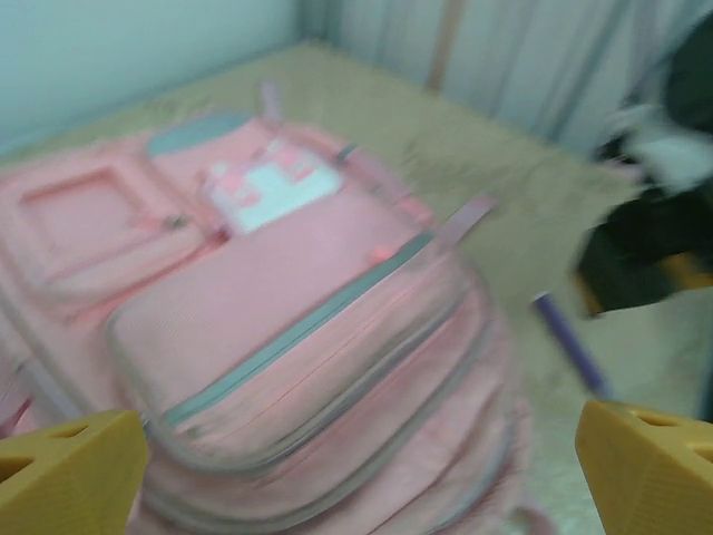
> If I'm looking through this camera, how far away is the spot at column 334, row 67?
0.700 m
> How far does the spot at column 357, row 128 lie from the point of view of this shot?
0.585 m
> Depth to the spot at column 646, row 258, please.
0.267 m
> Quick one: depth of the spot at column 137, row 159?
0.365 m
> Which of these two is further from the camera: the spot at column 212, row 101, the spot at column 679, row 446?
The spot at column 212, row 101
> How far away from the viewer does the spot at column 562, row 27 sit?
0.601 m
